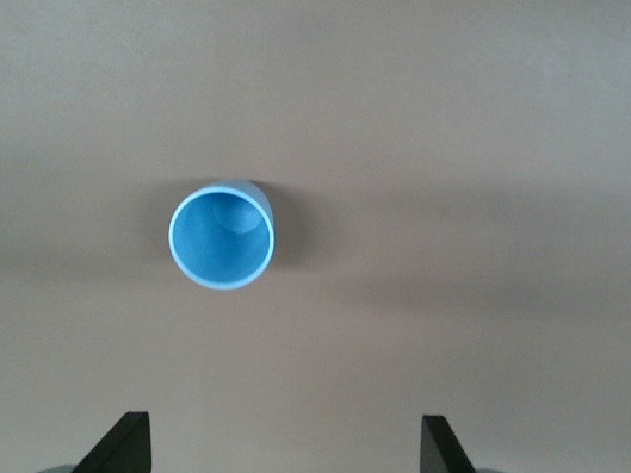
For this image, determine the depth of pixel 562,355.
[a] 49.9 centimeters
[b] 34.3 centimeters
[a] 49.9 centimeters
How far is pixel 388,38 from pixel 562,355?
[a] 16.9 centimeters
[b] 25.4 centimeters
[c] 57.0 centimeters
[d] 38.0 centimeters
[d] 38.0 centimeters
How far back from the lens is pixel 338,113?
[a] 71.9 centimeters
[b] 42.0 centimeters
[b] 42.0 centimeters
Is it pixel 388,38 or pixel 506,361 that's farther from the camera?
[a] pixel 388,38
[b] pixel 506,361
[b] pixel 506,361
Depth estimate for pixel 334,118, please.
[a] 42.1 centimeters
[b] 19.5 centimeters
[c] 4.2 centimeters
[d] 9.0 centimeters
[a] 42.1 centimeters
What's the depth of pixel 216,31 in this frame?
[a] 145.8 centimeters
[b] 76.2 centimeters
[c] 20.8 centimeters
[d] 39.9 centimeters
[d] 39.9 centimeters
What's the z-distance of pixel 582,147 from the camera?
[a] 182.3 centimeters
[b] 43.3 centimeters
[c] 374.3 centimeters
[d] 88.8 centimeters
[b] 43.3 centimeters
